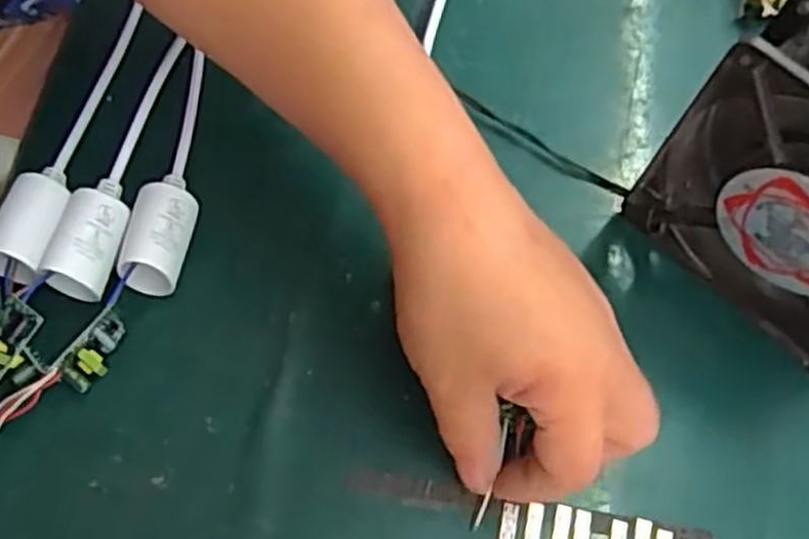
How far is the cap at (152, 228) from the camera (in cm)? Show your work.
Edges: (173, 176), (138, 292)
True size ≈ 5.4 cm
Size in pixels = √((173 - 138)² + (292 - 176)²) = 121 px
Focal length ≈ 810 px
Distance from the camera = focal length · true size / size in pixels = 810 · 5.4 / 121 = 36.1 cm
